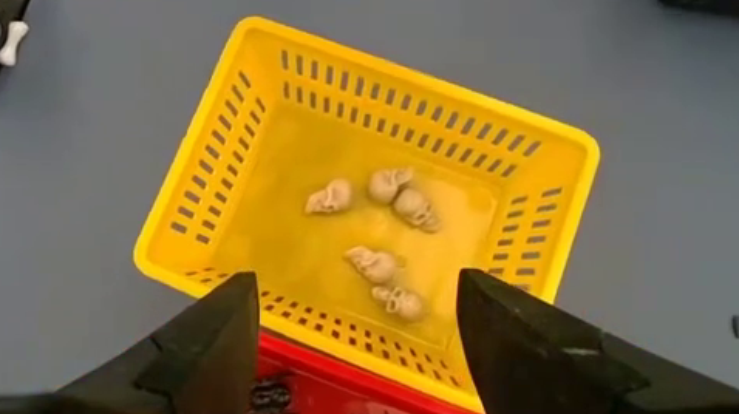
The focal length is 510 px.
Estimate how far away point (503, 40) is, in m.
0.264
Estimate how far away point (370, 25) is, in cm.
26.8
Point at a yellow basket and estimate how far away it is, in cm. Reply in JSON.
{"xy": [316, 115], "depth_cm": 25.2}
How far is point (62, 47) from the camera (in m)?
0.273
